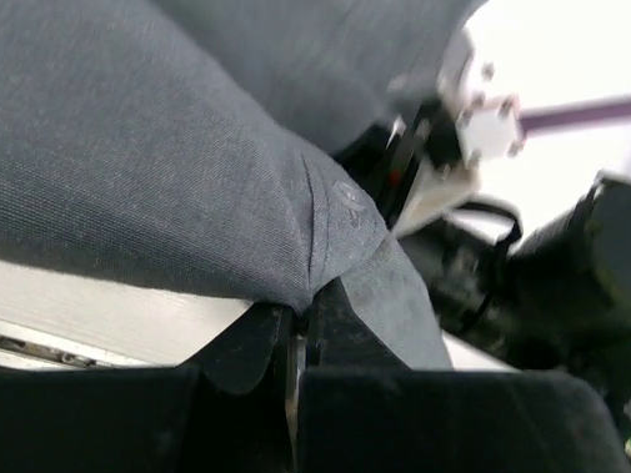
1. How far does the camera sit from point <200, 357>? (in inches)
Its depth is about 3.3 inches.
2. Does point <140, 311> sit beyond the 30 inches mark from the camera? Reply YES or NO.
NO.
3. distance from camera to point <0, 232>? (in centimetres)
That's 10.4 centimetres.
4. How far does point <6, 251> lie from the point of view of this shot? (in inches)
Roughly 4.3 inches.
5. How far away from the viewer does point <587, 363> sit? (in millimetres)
Roughly 210 millimetres from the viewpoint.
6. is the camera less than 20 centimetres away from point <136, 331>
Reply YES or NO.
NO.
